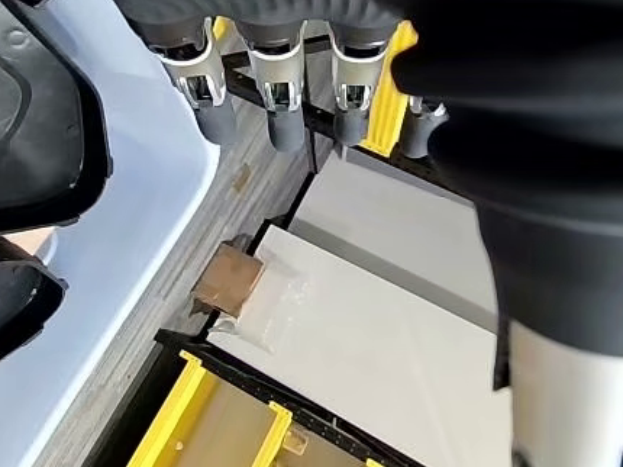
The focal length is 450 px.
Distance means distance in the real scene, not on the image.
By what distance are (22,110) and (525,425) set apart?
0.346 m

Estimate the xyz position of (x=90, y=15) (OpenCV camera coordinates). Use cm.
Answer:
(-14.6, -14.4, 30.4)

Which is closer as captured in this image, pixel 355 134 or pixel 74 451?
pixel 355 134

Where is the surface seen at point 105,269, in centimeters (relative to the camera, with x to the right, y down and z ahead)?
(-19.5, 3.3, 43.0)

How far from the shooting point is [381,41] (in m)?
0.135

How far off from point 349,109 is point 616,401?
12.4 cm

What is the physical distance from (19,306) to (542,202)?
42.4cm

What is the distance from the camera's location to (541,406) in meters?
0.091

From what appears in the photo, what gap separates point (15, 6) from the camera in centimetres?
27.1

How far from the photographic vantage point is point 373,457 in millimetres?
1341

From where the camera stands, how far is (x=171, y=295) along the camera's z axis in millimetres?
1341

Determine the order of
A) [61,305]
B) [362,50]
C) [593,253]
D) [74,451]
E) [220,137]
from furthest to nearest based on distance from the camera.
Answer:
1. [74,451]
2. [61,305]
3. [220,137]
4. [362,50]
5. [593,253]

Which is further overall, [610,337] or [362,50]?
[362,50]

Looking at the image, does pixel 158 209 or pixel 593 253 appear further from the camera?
pixel 158 209

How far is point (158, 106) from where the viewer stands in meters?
0.384

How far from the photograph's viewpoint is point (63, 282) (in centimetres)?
40.1

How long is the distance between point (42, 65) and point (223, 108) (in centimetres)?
22.5

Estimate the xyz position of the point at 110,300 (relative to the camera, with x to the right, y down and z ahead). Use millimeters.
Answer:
(-187, 63, 425)

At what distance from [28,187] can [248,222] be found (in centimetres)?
136.5

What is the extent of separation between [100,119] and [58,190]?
6.9 centimetres

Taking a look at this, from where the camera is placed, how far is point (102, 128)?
0.354 m

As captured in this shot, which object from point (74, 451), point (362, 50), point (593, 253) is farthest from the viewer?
point (74, 451)

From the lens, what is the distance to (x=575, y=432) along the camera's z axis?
0.292 ft
